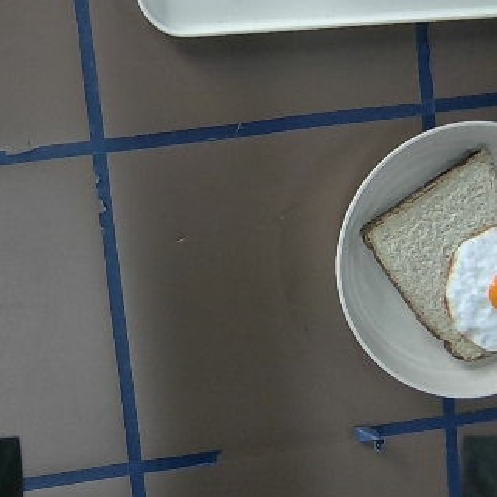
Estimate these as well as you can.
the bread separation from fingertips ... 0.387m.
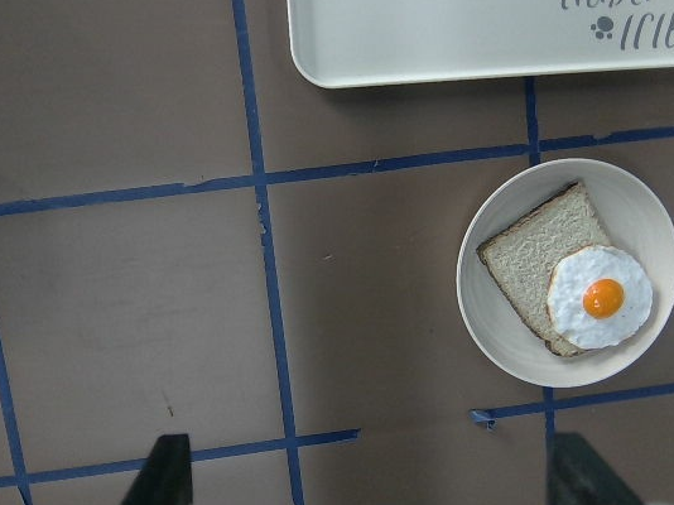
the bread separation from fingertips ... 0.382m.
